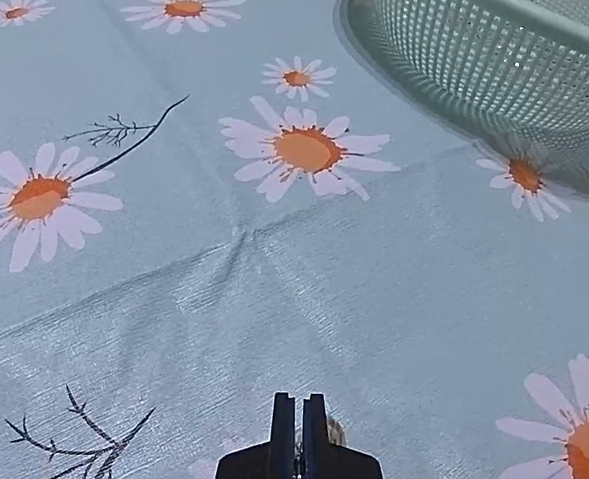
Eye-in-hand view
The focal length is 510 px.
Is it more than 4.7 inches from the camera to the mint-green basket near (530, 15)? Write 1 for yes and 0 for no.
1
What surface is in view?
It is a surface covered by a creased light blue cloth with a floral print.
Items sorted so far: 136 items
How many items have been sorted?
So far, 136 items have been sorted.
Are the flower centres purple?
No, the flower centres are orange.
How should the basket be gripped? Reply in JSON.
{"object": "basket", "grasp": "pinch the rim", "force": "gentle", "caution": "avoid snagging the cloth underneath"}
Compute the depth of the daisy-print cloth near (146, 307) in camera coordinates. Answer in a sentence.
I'd say 5.9 inches.
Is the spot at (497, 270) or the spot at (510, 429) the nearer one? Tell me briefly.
Should be the spot at (510, 429).
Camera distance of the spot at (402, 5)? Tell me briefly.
Estimated at 8.5 inches.
